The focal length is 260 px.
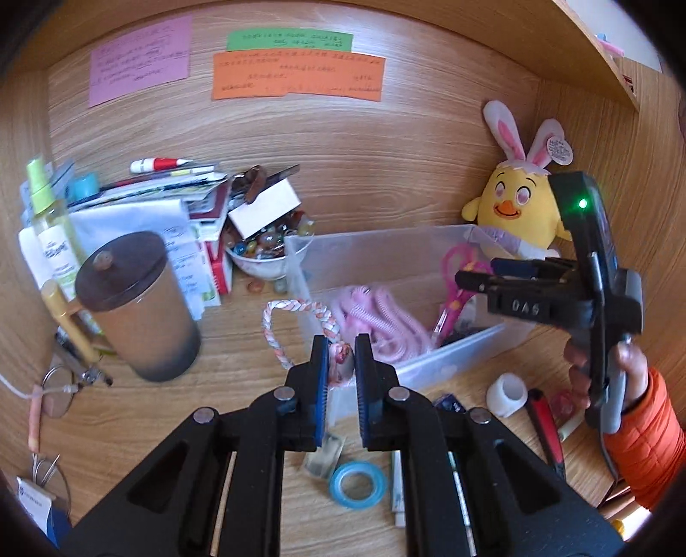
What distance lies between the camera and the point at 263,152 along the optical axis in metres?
0.29

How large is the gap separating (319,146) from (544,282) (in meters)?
0.29

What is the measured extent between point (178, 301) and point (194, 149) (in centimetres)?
19.3

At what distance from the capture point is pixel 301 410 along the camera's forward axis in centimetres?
7.4

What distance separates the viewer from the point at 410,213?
41.1 centimetres

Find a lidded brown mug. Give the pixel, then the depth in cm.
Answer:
(142,309), 14.4 cm

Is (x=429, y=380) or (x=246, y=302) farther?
(x=246, y=302)

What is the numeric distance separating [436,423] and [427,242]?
0.28 meters

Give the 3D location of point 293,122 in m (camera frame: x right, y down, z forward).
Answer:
(-0.061, -0.189, 0.276)

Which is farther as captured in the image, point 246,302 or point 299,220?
point 299,220

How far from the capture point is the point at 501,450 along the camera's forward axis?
0.05 meters

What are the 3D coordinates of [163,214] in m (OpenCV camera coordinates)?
(-0.141, -0.049, 0.168)

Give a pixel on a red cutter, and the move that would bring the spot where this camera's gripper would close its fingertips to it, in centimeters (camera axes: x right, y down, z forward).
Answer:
[545, 429], offset (19.4, 11.1, 3.5)

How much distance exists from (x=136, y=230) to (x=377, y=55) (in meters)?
0.33

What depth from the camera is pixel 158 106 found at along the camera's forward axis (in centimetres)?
20.2

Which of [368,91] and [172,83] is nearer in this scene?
[172,83]

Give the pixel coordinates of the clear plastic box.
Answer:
(450,364)

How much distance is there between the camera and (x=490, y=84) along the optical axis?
28.6 centimetres

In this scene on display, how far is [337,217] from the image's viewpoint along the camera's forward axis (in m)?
0.38

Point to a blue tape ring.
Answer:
[358,484]

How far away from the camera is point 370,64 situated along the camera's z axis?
247 millimetres

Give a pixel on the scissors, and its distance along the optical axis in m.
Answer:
(455,291), 0.243 m

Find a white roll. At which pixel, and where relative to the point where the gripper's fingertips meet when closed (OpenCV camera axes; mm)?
(506, 394), offset (153, 75, 65)
